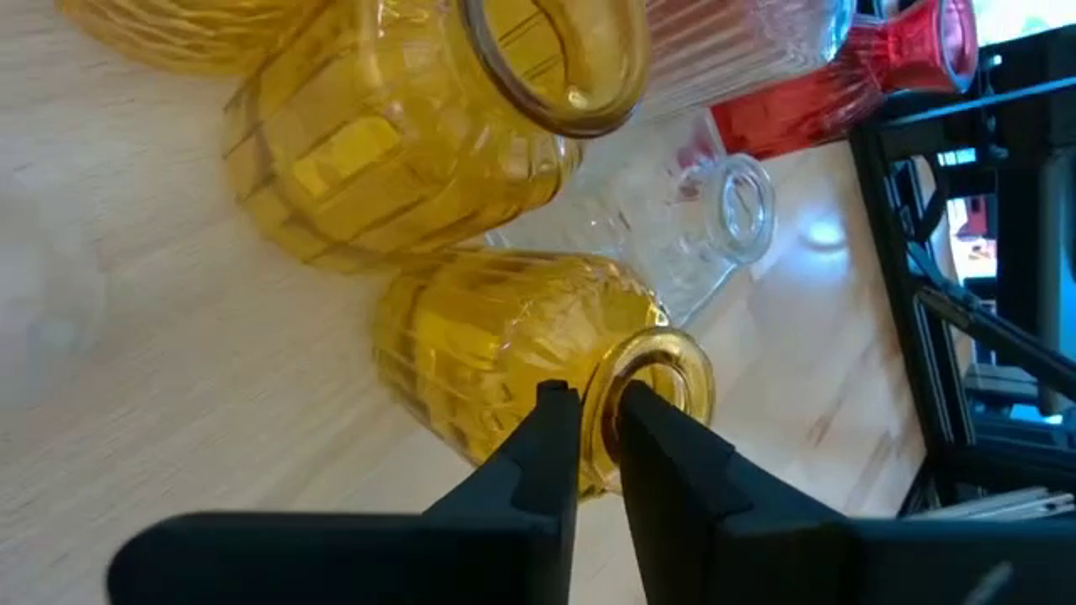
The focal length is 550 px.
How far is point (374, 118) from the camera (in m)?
0.10
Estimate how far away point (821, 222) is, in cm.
44.8
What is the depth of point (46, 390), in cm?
12.2
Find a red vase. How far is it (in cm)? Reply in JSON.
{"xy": [913, 51], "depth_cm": 18.9}
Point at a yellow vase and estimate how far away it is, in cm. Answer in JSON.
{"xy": [498, 320], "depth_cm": 12.0}
